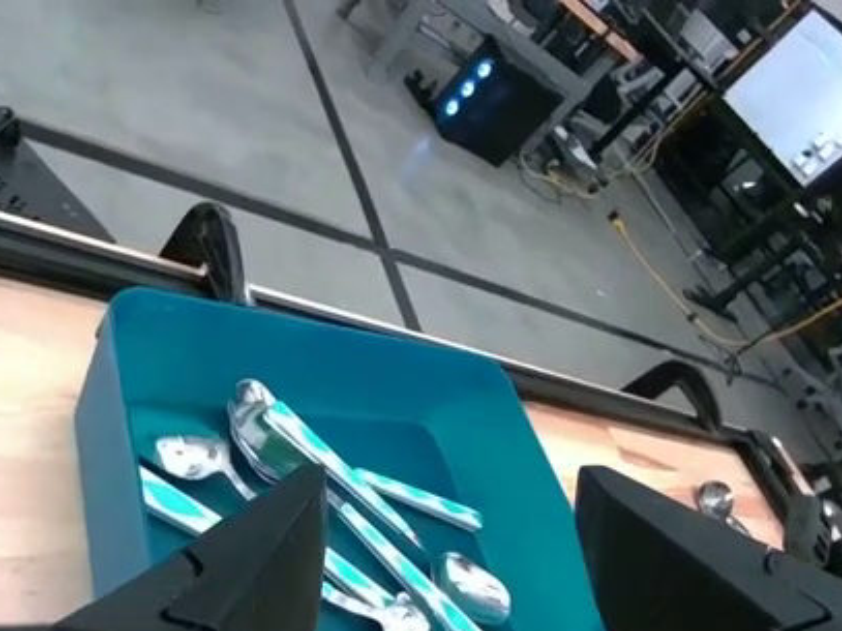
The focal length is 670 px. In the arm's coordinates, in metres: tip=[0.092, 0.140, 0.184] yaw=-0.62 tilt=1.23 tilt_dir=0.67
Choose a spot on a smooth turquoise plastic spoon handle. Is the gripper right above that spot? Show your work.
Smooth turquoise plastic spoon handle: at (170, 505)
Where the gripper would land: below the picture
Gap right in the picture ≈ 0.009 m
Gap up in the picture ≈ 0.105 m
Picture right, in the arm's axes = (cos(yaw), sin(yaw)) = (cos(-0.62), sin(-0.62)) = (0.814, -0.581)
Picture up, in the arm's axes = (-sin(yaw), cos(yaw)) = (0.581, 0.814)
Move = gap right · picture right + gap up · picture up = 0.009 · (0.814, -0.581) + 0.105 · (0.581, 0.814) = (0.068, 0.080) m
Target = tip + move = (0.092, 0.140) + (0.068, 0.080) = (0.160, 0.220) m
Length of the move = √(0.068² + 0.080²) = 0.105 m
Lined up (within 0.02 m)? 0.105 ≥ 0.02, so no
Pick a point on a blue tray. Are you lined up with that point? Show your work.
Blue tray: at (414, 406)
Where the gripper would land: below the picture
Gap right in the picture ≈ 0.142 m
Gap up in the picture ≈ 0.230 m
Picture right, in the arm's axes = (cos(yaw), sin(yaw)) = (cos(-0.62), sin(-0.62)) = (0.814, -0.581)
Picture up, in the arm's axes = (-sin(yaw), cos(yaw)) = (0.581, 0.814)
Move = gap right · picture right + gap up · picture up = 0.142 · (0.814, -0.581) + 0.230 · (0.581, 0.814) = (0.249, 0.105) m
Target = tip + move = (0.092, 0.140) + (0.249, 0.105) = (0.341, 0.245) m
Length of the move = √(0.249² + 0.105²) = 0.270 m
Lined up (within 0.02 m)? 0.270 ≥ 0.02, so no
